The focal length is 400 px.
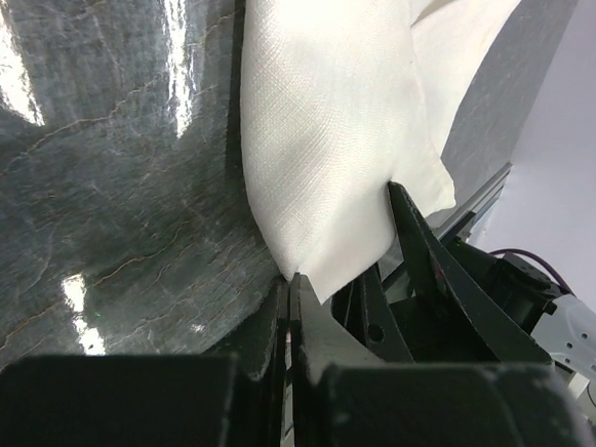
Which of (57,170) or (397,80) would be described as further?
(397,80)

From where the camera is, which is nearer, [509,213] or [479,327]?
[479,327]

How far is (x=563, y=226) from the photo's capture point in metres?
0.73

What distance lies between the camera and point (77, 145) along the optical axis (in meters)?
0.10

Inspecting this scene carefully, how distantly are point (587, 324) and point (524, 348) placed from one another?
12.65 inches

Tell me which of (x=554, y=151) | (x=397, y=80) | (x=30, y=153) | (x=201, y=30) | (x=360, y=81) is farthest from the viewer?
(x=554, y=151)

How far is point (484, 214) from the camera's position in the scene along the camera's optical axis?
741mm

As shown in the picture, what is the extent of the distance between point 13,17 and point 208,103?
5.8cm

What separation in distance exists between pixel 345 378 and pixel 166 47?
0.359 ft

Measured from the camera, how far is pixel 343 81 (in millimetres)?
166

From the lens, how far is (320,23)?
0.15m

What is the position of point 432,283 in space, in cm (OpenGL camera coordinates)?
(7.0, -3.1, -20.9)

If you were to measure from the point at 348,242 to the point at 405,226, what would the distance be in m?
0.05

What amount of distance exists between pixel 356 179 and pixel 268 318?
101 mm

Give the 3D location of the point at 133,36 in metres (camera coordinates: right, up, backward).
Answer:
(-0.043, 0.049, -0.104)

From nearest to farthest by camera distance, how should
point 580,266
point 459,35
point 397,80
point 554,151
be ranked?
point 397,80
point 459,35
point 554,151
point 580,266

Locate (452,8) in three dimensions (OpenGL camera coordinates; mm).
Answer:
(87, 121, -227)

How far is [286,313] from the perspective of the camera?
0.10m

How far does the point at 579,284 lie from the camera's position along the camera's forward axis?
2.473ft

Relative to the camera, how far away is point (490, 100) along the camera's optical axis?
420 mm

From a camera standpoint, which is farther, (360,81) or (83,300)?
(360,81)

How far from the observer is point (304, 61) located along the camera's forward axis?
0.474 ft

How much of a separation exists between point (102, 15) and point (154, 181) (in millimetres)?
49
